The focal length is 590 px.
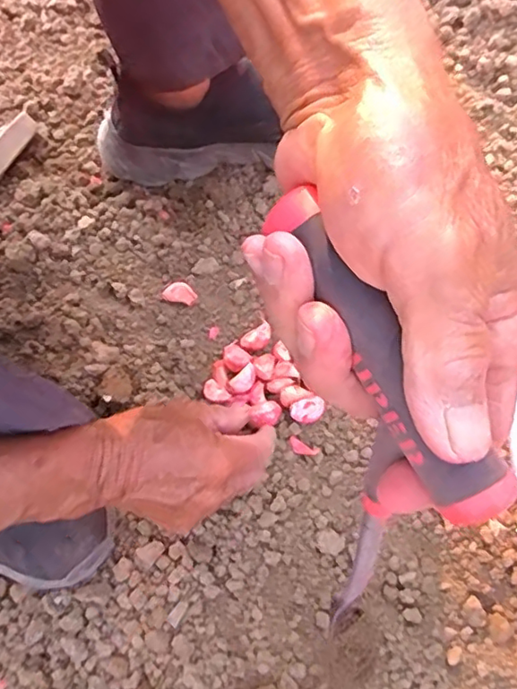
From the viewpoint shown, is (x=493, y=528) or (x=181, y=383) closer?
(x=493, y=528)

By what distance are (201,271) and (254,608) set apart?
294mm

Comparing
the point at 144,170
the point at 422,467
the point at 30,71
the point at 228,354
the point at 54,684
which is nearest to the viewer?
the point at 422,467

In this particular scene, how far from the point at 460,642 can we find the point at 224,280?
352 mm

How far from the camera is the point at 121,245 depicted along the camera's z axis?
1.856 ft

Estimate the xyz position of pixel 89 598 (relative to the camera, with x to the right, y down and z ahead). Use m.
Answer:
(-0.127, 0.190, 0.442)

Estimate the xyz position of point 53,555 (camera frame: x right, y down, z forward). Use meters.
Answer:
(-0.146, 0.150, 0.419)

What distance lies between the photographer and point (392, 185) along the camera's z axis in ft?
0.501

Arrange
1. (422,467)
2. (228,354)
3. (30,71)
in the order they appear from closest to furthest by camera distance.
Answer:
(422,467) → (228,354) → (30,71)

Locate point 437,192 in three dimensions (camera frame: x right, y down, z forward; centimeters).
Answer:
(4.6, -3.9, 15.2)

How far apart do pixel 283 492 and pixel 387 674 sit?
14.8 centimetres

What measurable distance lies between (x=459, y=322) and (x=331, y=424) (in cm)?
34.9

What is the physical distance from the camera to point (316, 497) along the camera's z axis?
47.2cm

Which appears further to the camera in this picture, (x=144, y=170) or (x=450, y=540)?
(x=144, y=170)

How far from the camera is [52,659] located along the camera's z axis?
1.402 ft

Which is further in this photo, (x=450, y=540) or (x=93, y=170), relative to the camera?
(x=93, y=170)

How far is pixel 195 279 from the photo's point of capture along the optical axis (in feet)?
1.819

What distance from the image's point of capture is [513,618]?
43.3 cm

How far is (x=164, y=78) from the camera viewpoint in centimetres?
48.1

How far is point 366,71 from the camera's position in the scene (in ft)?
0.542

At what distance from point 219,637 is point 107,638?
3.22 inches

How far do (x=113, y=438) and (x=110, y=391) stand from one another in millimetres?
119

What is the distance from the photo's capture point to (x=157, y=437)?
38.7 cm
